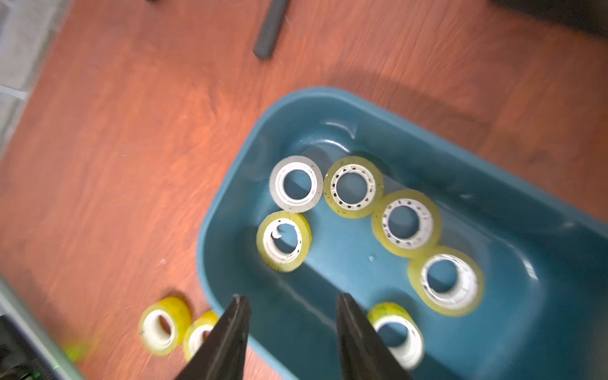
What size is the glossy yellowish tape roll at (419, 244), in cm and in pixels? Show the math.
Physical size ~ 5.0 cm
Opposite edges: (373, 231), (440, 216)
Size in the image = sqrt((440 - 373)**2 + (231 - 216)**2) = 69 px
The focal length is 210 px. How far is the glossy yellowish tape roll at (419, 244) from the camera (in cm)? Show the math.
Distance = focal length * physical size / size in the image = 210 * 5.0 / 69 = 15.2 cm
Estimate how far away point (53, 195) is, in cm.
27.0
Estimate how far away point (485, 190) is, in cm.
13.3
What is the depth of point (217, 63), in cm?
22.9
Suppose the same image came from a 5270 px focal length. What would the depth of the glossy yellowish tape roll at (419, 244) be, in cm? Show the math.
Distance = focal length * physical size / size in the image = 5270 * 5.0 / 69 = 381.9 cm
